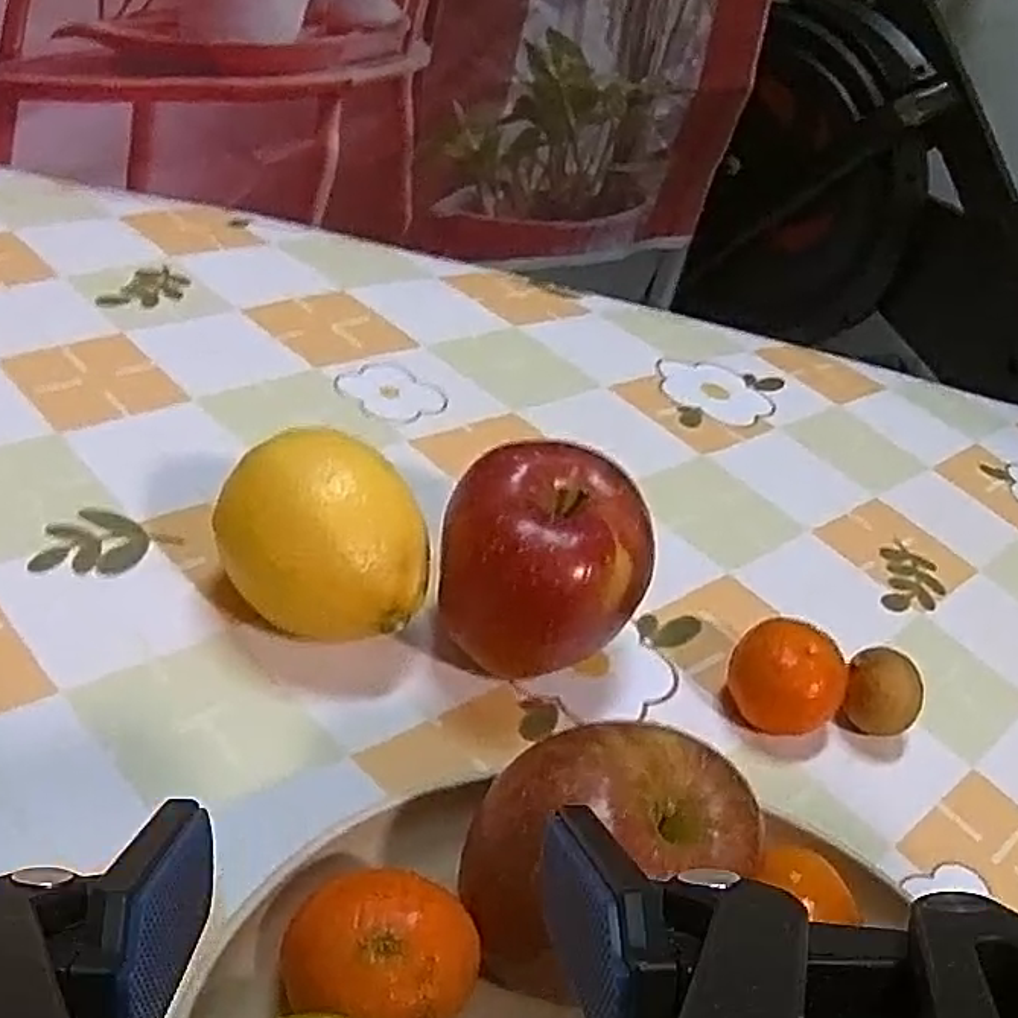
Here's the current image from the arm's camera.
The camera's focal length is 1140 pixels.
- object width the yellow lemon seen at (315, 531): 58 millimeters
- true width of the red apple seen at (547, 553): 58 millimeters
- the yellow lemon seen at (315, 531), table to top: 51 millimeters
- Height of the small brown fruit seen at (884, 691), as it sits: 23 millimeters
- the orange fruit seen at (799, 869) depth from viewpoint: 242 millimeters
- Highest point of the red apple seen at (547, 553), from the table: 56 millimeters
